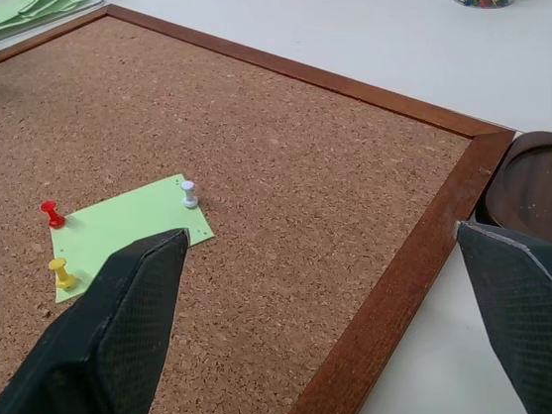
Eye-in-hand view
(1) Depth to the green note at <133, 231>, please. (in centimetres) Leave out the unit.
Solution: 19.3
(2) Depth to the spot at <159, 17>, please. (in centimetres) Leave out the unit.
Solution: 39.5
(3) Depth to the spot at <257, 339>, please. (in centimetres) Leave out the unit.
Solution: 15.1
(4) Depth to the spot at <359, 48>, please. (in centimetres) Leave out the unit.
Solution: 32.1
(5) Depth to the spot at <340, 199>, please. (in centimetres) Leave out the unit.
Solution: 19.8
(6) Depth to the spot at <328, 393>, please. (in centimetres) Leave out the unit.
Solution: 13.4
